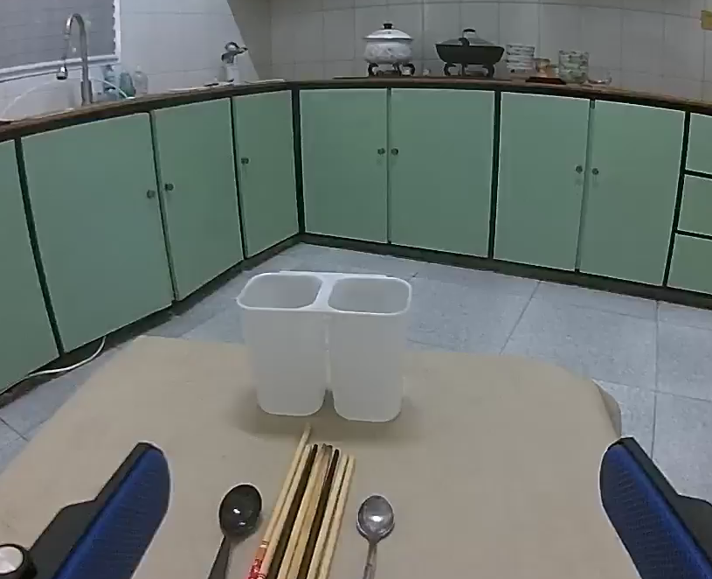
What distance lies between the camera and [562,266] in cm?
205.6

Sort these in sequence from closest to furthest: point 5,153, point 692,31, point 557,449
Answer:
1. point 557,449
2. point 5,153
3. point 692,31

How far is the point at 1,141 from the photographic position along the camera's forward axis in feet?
3.96

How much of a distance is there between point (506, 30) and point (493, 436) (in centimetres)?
236.6

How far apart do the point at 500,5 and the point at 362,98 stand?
0.85 metres

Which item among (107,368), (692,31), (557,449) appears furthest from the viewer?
(692,31)

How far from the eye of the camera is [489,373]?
57.0 centimetres

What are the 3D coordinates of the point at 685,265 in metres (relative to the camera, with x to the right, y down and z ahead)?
(1.264, -0.094, 1.785)

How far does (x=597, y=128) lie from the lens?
1.78m

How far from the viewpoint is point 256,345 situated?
18.83 inches

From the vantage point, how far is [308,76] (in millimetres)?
2902

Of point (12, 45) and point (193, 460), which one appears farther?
point (12, 45)

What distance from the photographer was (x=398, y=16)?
2529 millimetres

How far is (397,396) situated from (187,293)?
1610mm

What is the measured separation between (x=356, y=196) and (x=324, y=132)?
329 mm

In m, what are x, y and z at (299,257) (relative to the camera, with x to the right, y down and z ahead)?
(-0.260, -0.145, 2.444)

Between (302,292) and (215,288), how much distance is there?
1719 millimetres

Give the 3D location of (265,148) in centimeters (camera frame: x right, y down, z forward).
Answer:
(-39.9, -61.3, 226.2)

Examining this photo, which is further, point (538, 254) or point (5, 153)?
point (538, 254)

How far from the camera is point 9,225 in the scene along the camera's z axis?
1286 millimetres

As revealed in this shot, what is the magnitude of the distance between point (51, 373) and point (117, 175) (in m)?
0.67

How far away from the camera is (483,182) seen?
2097 mm

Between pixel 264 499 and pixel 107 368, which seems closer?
pixel 264 499
